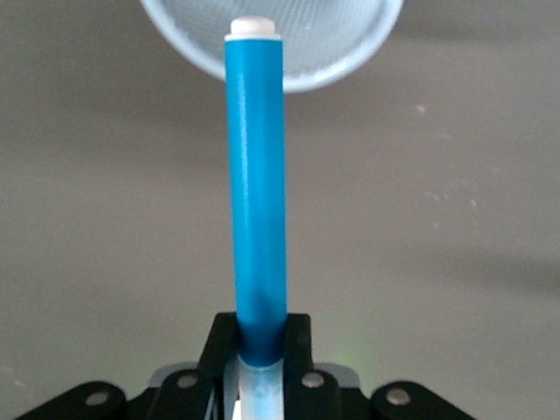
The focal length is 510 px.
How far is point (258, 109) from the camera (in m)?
0.134
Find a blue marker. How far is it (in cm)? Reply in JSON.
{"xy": [253, 45], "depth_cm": 12.9}
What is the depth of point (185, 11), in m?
0.182
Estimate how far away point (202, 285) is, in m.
0.468
